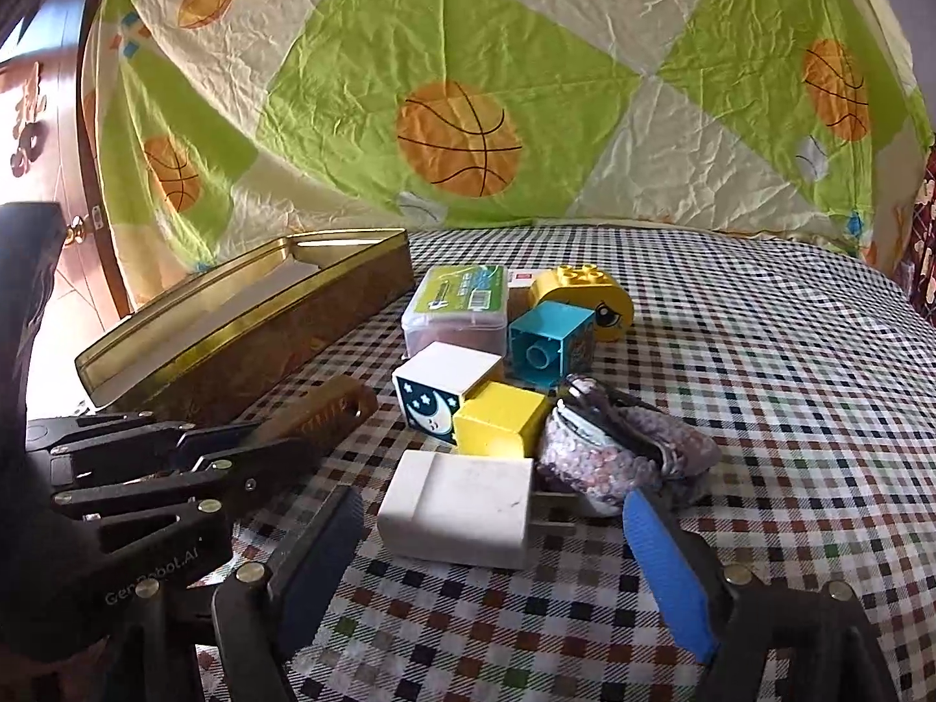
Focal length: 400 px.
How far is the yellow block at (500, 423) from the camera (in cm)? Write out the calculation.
Physical size: about 3.2 cm
Endpoints: (457, 412), (541, 434)
Size in the image = sqrt((541 - 457)^2 + (434 - 412)^2) = 87 px
Distance = focal length * physical size / size in the image = 400 * 3.2 / 87 = 14.7 cm
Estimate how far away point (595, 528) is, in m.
0.130
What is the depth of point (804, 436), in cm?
15.0
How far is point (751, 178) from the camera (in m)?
0.383
